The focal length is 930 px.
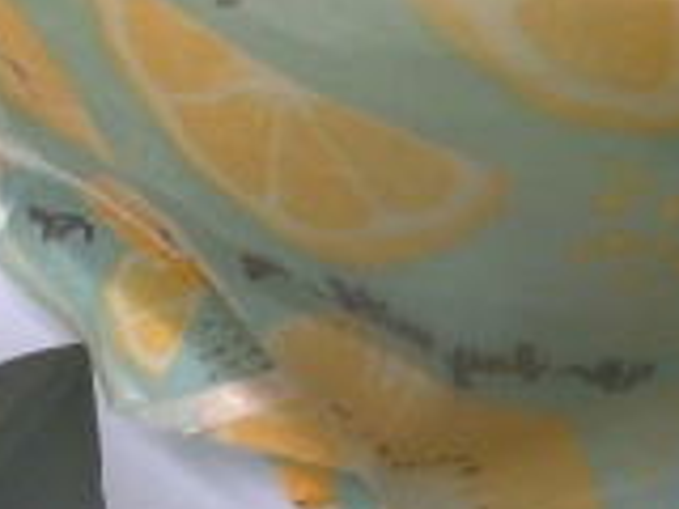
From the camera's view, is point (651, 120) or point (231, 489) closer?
point (651, 120)

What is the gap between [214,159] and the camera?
6.9 cm

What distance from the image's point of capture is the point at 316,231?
0.067m

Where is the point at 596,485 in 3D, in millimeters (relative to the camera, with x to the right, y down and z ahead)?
(21, 19, 73)

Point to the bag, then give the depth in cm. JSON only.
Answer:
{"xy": [524, 248], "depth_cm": 6.2}

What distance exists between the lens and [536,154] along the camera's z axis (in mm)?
59

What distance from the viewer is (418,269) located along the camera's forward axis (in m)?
0.065

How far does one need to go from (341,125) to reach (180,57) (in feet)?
0.042

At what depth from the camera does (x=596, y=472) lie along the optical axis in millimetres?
73

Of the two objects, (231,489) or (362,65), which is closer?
(362,65)

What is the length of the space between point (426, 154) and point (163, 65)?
20 mm

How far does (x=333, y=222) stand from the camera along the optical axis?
0.066 m

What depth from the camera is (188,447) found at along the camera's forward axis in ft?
0.592

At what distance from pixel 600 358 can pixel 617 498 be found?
0.015m

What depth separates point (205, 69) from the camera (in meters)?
0.065

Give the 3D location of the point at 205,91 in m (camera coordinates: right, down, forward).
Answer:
(-0.009, -0.011, 0.066)
